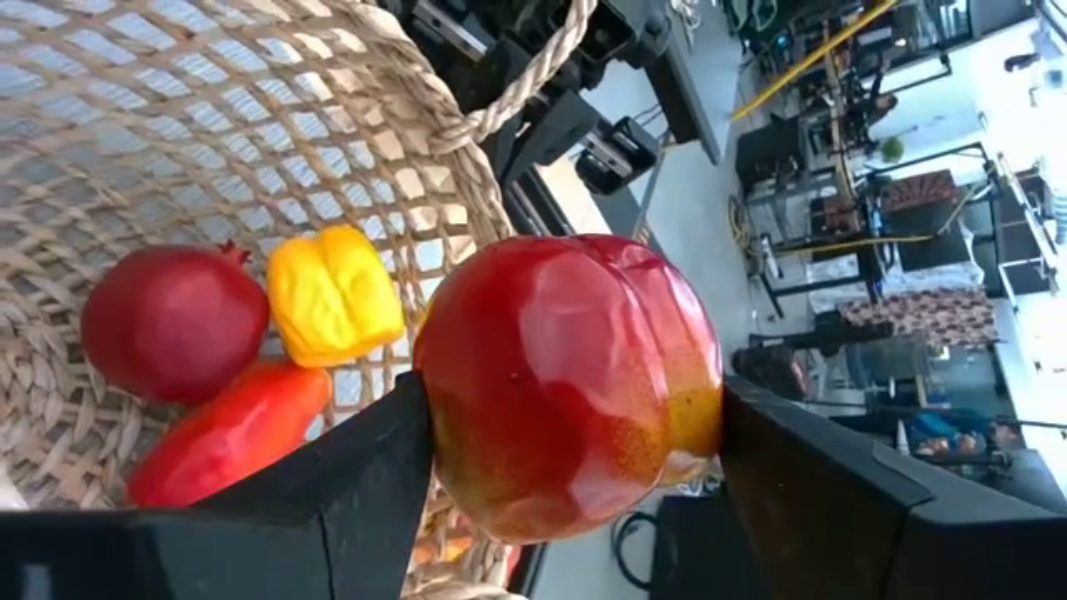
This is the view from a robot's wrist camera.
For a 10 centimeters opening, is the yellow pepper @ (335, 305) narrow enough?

Yes.

